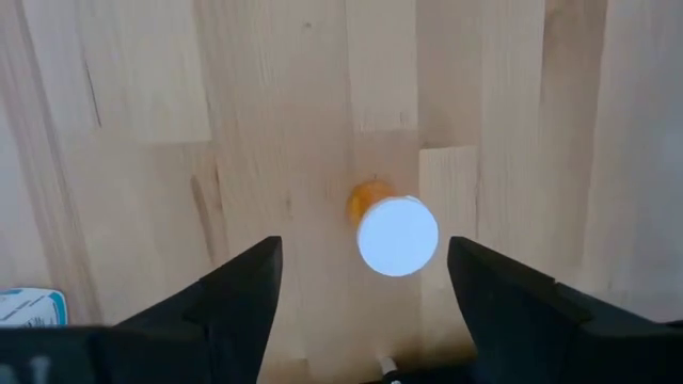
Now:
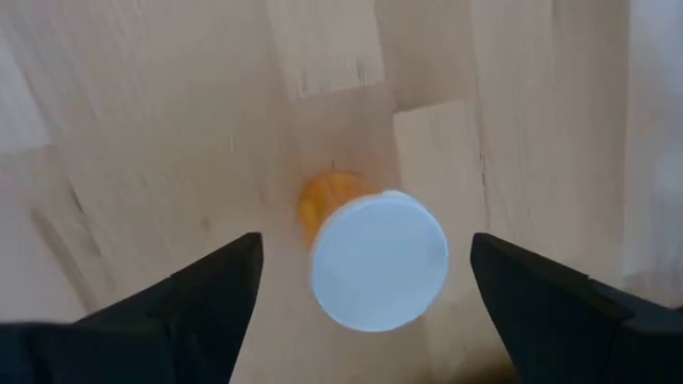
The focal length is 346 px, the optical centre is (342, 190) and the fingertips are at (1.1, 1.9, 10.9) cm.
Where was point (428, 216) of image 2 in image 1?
[431, 217]
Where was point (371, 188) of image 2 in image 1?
[399, 193]
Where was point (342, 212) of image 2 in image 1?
[376, 207]
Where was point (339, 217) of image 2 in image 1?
[375, 210]
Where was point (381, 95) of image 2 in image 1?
[413, 136]
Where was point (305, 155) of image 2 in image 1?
[358, 168]
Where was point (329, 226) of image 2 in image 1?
[368, 215]
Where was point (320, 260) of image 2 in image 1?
[362, 237]
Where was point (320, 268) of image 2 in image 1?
[362, 241]
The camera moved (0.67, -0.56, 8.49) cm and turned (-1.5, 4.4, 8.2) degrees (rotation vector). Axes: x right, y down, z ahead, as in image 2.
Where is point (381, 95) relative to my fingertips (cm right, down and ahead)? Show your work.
Match in image 1: (413, 136)
Lens distortion: small
With the camera's turn undone = (413, 136) rotated by (1.5, -4.4, -8.2) degrees = (377, 120)
Parallax in y = 120 - 95 = 25 px
Pixels from centre = 120 - 190 = -70 px
Depth = (focal length * move down - pixels from centre * move ahead) / parallax = (346 * (-0.56) - (-70) * 8.49) / 25 = (-193.76 - (-594.3)) / 25 = 400.54 / 25 = 16.0 cm
Right of the camera = (x - centre x) * depth / focal length = (381 - 342) * 16.0 / 346 = 1.8 cm
Down from the camera = (y - centre y) * depth / focal length = (95 - 190) * 16.0 / 346 = -4.4 cm
From the fingertips = (right, down, depth) - fingertips = (1.8, -4.4, 16.0) - (1.1, 1.9, 10.9) = (0.7, -6.3, 5.1) cm
Between the fingers? no
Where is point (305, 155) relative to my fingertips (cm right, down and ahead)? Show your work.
Match in image 1: (358, 168)
Lens distortion: small
With the camera's turn undone = (358, 168) rotated by (1.5, -4.4, -8.2) degrees = (328, 159)
Parallax in x = 328 - 305 = 23 px
Pixels from centre = 328 - 342 = -14 px
Depth = (focal length * move right - pixels from centre * move ahead) / parallax = (346 * 0.67 - (-14) * 8.49) / 23 = (231.82 - (-118.86)) / 23 = 350.68 / 23 = 15.2 cm
Right of the camera = (x - centre x) * depth / focal length = (305 - 342) * 15.2 / 346 = -1.6 cm
Down from the camera = (y - centre y) * depth / focal length = (155 - 190) * 15.2 / 346 = -1.5 cm
From the fingertips = (right, down, depth) - fingertips = (-1.6, -1.5, 15.2) - (1.1, 1.9, 10.9) = (-2.7, -3.4, 4.3) cm
Between the fingers? no
